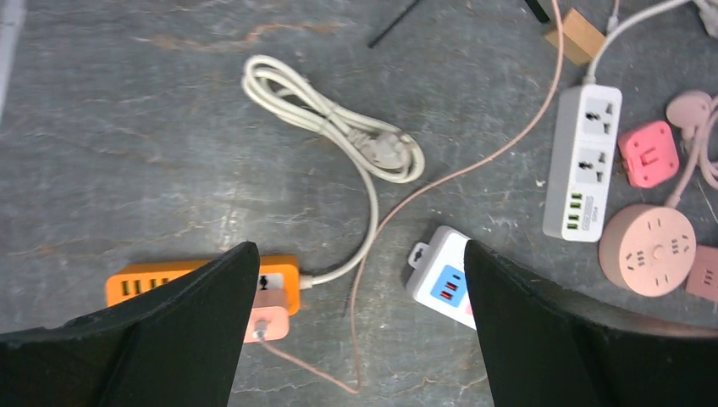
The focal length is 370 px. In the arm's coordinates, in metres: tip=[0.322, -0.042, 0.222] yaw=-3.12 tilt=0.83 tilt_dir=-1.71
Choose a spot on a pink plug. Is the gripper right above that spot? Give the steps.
Pink plug: at (647, 146)
Going straight down, the gripper lands at: (324, 209)
Gap right in the picture: about 0.350 m
Gap up in the picture: about 0.064 m
Picture right, in the arm's axes = (cos(yaw), sin(yaw)) = (cos(-3.12), sin(-3.12)) = (-1.000, -0.022)
Picture up, in the arm's axes = (-sin(yaw), cos(yaw)) = (0.022, -1.000)
Move = gap right * picture right + gap up * picture up = 0.350 * (-1.000, -0.022) + 0.064 * (0.022, -1.000) = (-0.349, -0.072) m
Goal = tip + move = (0.322, -0.042) + (-0.349, -0.072) = (-0.027, -0.114) m
Length of the move = sqrt((-0.349)^2 + (-0.072)^2) = 0.356 m
Lined up (within 0.02 m)? 0.356 >= 0.02, so no
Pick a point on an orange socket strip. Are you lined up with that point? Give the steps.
Orange socket strip: at (143, 275)
Going straight down, the gripper lands at: (324, 209)
Gap right in the picture: about -0.154 m
Gap up in the picture: about -0.051 m
Picture right, in the arm's axes = (cos(yaw), sin(yaw)) = (cos(-3.12), sin(-3.12)) = (-1.000, -0.022)
Picture up, in the arm's axes = (-sin(yaw), cos(yaw)) = (0.022, -1.000)
Move = gap right * picture right + gap up * picture up = -0.154 * (-1.000, -0.022) + (-0.051) * (0.022, -1.000) = (0.153, 0.054) m
Goal = tip + move = (0.322, -0.042) + (0.153, 0.054) = (0.475, 0.012) m
Length of the move = sqrt(0.153^2 + 0.054^2) = 0.162 m
Lined up (within 0.02 m)? 0.162 >= 0.02, so no
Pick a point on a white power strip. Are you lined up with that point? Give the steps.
White power strip: at (589, 103)
Going straight down, the gripper lands at: (324, 209)
Gap right in the picture: about 0.262 m
Gap up in the picture: about 0.103 m
Picture right, in the arm's axes = (cos(yaw), sin(yaw)) = (cos(-3.12), sin(-3.12)) = (-1.000, -0.022)
Picture up, in the arm's axes = (-sin(yaw), cos(yaw)) = (0.022, -1.000)
Move = gap right * picture right + gap up * picture up = 0.262 * (-1.000, -0.022) + 0.103 * (0.022, -1.000) = (-0.260, -0.109) m
Goal = tip + move = (0.322, -0.042) + (-0.260, -0.109) = (0.062, -0.151) m
Length of the move = sqrt((-0.260)^2 + (-0.109)^2) = 0.282 m
Lined up (within 0.02 m)? 0.282 >= 0.02, so no
